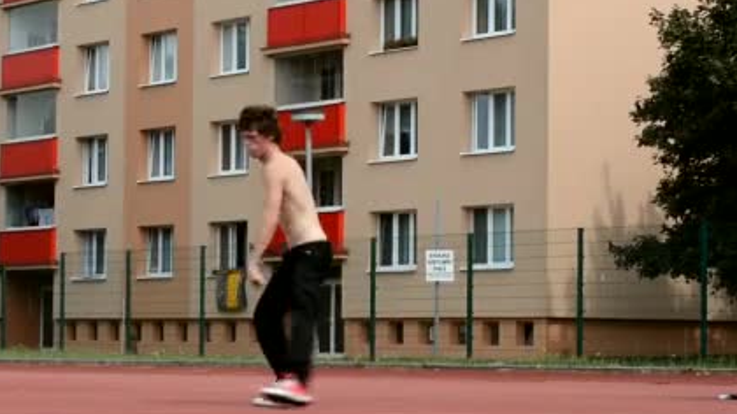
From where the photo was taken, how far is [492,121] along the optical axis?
4899 cm

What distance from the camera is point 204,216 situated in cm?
5644

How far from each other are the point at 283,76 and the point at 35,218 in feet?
38.9

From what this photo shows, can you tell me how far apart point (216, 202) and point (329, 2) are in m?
6.82

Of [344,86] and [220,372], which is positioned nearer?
[220,372]

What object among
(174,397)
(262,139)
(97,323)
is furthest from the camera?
(97,323)

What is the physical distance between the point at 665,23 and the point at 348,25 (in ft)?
38.7

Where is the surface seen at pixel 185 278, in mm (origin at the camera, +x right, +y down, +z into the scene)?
(-4557, 1766, 51764)

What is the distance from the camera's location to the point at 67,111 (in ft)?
201

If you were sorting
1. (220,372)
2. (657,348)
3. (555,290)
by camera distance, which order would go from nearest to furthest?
(220,372)
(555,290)
(657,348)

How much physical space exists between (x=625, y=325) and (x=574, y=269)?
10.6 m

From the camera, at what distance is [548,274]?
4008 cm

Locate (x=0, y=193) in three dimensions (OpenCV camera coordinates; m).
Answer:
(-11.31, -0.41, 64.01)

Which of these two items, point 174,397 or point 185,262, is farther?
point 185,262

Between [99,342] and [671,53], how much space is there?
2112 centimetres

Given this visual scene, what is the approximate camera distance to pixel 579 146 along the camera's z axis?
4818 centimetres

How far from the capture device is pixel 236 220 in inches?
2182

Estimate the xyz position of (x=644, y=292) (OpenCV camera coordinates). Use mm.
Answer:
(6131, 1889, 46450)

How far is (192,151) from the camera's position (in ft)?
187

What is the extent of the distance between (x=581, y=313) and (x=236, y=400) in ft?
58.1

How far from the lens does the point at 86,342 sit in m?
57.6

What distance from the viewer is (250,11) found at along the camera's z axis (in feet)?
182

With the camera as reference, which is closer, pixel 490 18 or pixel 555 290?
pixel 555 290
